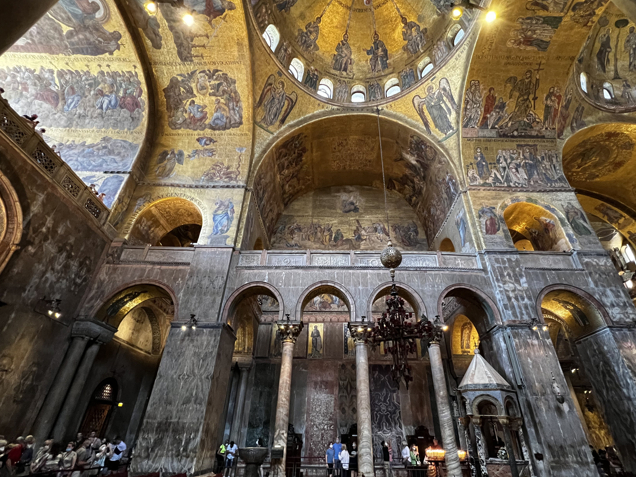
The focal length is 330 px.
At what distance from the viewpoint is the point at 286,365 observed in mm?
10694

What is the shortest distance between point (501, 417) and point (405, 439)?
5.72 metres

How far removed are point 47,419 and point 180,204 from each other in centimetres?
799

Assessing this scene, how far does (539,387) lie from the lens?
9407 millimetres

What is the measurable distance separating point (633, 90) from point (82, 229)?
21605 millimetres

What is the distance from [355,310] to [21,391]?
918cm

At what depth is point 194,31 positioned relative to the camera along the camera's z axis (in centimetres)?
1237

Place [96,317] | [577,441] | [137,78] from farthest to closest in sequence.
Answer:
[137,78] → [96,317] → [577,441]

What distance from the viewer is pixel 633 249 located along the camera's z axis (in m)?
16.0

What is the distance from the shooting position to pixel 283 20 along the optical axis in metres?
14.7

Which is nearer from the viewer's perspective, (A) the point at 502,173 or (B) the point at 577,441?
(B) the point at 577,441

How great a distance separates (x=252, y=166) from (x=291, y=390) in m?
9.75

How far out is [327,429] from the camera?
13561 mm

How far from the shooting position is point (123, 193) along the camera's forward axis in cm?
1277

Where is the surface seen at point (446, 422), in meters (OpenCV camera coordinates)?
(3.66, 5.21, 9.19)

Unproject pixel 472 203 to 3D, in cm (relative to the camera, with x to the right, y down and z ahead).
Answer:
(617, -138, 1291)

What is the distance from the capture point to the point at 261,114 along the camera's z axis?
571 inches

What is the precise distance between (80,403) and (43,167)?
7281 millimetres

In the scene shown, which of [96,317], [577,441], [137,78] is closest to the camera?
[577,441]

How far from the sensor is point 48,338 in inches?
388

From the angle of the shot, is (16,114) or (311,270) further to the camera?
(311,270)

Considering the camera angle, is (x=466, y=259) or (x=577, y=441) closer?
(x=577, y=441)

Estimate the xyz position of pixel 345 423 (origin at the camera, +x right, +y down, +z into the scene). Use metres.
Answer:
(1.18, 7.60, 13.61)
